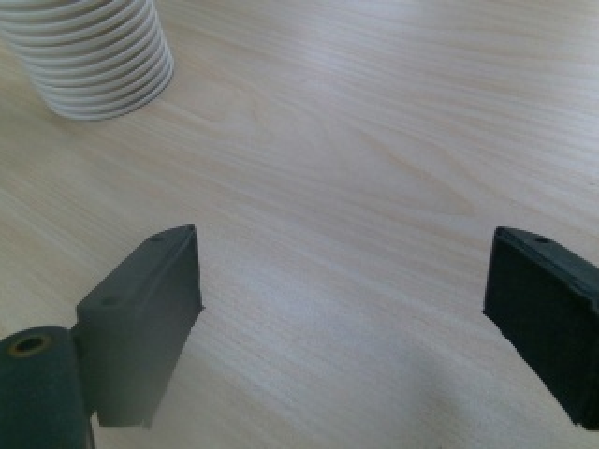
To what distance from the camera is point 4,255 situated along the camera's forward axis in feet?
0.549

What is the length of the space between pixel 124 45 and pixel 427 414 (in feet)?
0.651

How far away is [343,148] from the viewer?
0.188 m

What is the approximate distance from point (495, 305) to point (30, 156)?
212mm

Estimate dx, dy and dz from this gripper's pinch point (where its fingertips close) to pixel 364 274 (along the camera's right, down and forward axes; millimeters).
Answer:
(13, 12, 39)

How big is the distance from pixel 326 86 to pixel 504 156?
3.72 inches

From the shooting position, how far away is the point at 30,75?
19.8 cm

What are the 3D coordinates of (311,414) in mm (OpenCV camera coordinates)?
(4, 59, 125)

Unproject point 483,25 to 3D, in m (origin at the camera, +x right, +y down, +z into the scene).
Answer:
(0.109, -0.118, 0.238)

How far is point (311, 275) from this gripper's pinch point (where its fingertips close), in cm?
4.2

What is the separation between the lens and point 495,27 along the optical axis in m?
0.236

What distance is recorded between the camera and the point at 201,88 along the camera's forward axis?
221 mm

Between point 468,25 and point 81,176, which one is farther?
point 468,25

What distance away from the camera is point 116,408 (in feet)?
0.222

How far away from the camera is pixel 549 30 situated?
0.756 ft

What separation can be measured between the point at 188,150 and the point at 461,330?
5.56 inches

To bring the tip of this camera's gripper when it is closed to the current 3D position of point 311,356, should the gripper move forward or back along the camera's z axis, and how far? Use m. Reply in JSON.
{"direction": "forward", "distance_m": 0.023}

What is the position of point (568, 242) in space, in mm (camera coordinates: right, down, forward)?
(103, 7, 153)

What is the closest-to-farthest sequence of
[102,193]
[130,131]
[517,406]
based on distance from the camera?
1. [517,406]
2. [102,193]
3. [130,131]

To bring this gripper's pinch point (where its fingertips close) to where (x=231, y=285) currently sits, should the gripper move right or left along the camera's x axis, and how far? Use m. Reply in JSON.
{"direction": "left", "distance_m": 0.036}

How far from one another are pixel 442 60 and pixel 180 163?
0.151 m

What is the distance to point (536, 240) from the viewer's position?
88mm

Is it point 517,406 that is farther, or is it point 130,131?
point 130,131

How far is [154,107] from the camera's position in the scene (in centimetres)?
21.4

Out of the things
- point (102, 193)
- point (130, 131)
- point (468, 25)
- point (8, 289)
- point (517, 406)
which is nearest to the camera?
point (517, 406)

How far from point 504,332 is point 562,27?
22.3 cm

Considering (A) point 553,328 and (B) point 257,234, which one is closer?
(A) point 553,328
